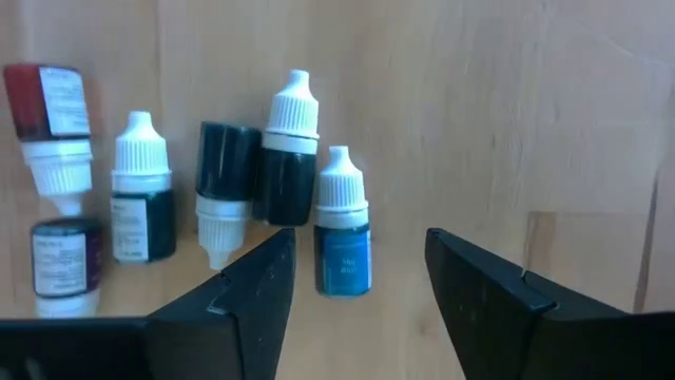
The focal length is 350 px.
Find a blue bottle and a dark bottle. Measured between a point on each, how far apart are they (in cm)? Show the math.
Blue bottle: pixel (343, 262), depth ~ 10.8 cm
Dark bottle: pixel (287, 167), depth ~ 10.4 cm
Offset across the image ~ 3.4 cm
Depth offset = 10.8 - 10.4 = 0.4 cm
Straight-line distance = sqrt(offset across the image**2 + depth offset**2) = sqrt(3.4**2 + 0.4**2) = 3.4 cm
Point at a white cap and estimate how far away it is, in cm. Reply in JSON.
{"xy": [141, 172], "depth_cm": 10.3}
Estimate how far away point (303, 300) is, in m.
0.131
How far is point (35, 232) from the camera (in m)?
0.105
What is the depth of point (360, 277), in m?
0.109
